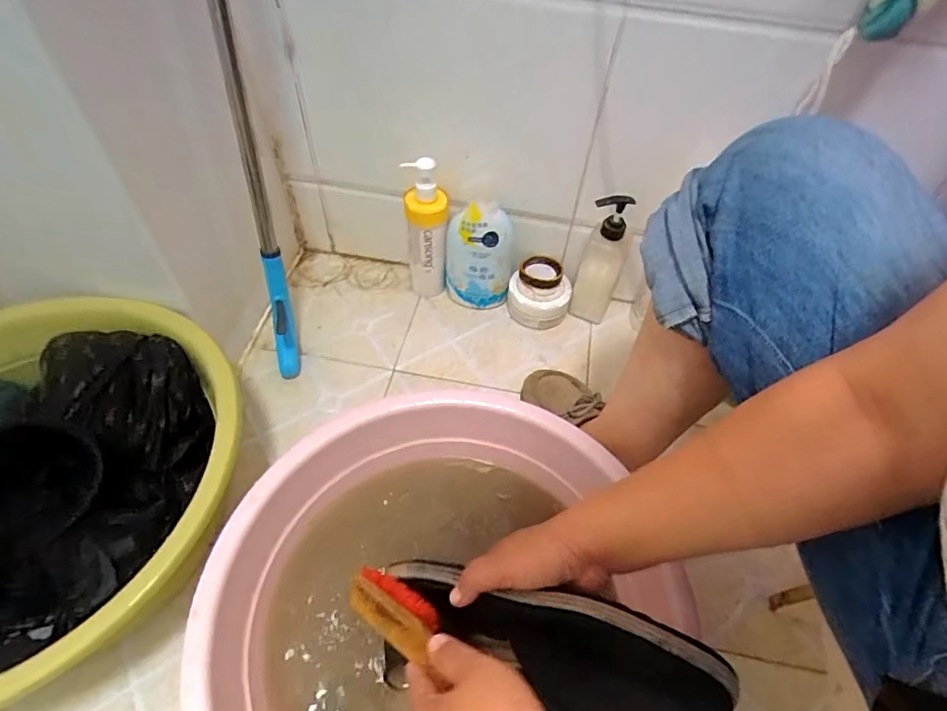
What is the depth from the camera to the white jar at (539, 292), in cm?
85.4
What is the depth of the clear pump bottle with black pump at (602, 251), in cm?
79.8
